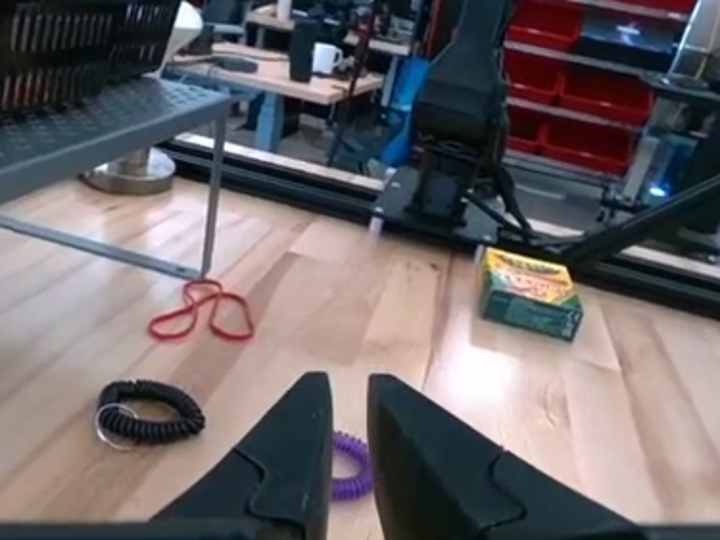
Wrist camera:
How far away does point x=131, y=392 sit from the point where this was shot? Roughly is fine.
I'd say 31 centimeters.

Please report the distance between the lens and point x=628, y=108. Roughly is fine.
I'd estimate 384 centimeters.

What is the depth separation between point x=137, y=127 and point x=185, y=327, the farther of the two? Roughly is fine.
Approximately 10 centimeters.

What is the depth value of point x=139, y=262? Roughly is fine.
Around 46 centimeters.

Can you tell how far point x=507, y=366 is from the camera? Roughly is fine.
Looks like 45 centimeters.

